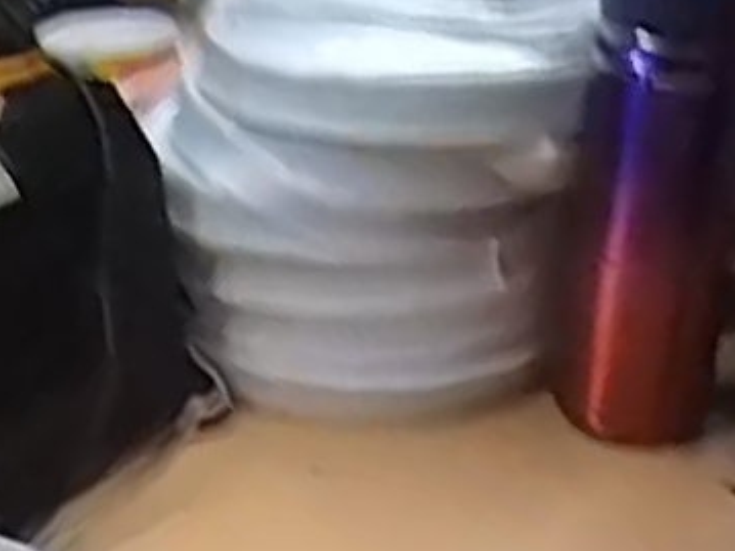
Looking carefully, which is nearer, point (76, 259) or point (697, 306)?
point (76, 259)

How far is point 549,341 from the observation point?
686 millimetres

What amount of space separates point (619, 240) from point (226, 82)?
188mm

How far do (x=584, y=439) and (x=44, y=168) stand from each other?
10.36 inches

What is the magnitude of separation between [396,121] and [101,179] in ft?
0.41

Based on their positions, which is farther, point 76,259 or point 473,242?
point 473,242

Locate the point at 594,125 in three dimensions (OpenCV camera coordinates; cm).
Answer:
(9.7, -6.3, 61.1)

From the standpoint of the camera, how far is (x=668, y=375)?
0.62 metres

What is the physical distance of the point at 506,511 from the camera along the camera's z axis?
0.61m

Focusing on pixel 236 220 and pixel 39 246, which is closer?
pixel 39 246

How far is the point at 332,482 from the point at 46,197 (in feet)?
0.58

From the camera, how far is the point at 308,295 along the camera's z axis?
25.07 inches

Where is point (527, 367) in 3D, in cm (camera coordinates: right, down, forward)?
(7.3, 4.2, 64.4)

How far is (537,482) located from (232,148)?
0.20 metres

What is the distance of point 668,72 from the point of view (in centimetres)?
55.7

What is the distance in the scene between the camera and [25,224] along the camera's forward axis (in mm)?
556

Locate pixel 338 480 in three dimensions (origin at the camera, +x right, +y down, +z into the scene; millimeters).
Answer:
(-13, 91, 625)

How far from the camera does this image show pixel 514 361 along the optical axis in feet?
2.12

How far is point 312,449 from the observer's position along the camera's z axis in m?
0.64

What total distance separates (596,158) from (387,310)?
0.11 meters

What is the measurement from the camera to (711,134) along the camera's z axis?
593 mm
